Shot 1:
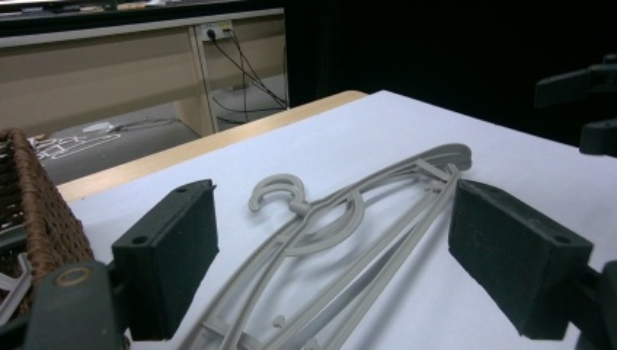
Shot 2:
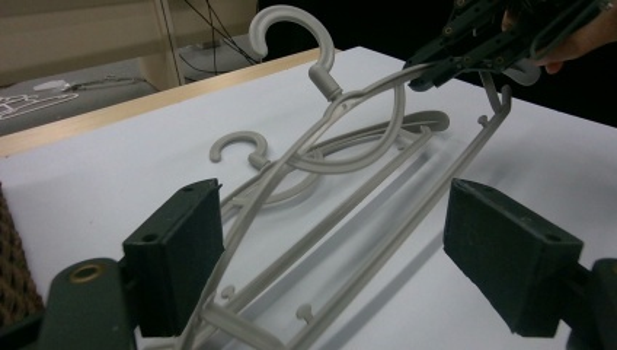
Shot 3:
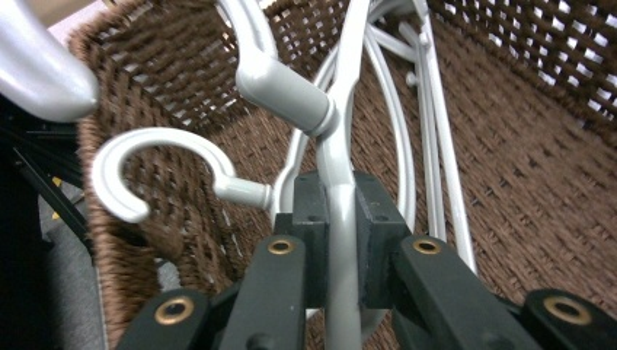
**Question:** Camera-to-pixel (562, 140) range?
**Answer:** 20.1 centimeters

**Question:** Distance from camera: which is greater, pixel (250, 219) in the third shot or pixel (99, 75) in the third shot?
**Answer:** pixel (250, 219) in the third shot

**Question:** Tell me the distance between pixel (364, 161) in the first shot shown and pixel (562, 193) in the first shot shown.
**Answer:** 24.9 centimeters

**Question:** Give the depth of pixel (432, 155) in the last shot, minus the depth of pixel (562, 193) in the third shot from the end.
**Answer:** -17.3 centimeters

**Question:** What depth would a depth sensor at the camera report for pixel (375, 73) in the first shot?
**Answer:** 132.6 centimeters

